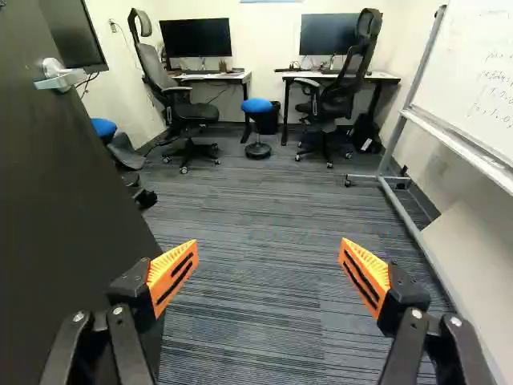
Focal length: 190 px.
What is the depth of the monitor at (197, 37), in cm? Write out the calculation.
Actual span ≈ 79.9 cm
Edge pixels: (164, 38), (230, 37)
Apparent span = √((230 - 164)² + (38 - 37)²) = 66 px
Distance from the camera = focal length · actual span / apparent span = 190 · 79.9 / 66 = 230.0 cm
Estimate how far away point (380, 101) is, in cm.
239.4
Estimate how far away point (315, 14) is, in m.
1.971
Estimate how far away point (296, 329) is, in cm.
91.3
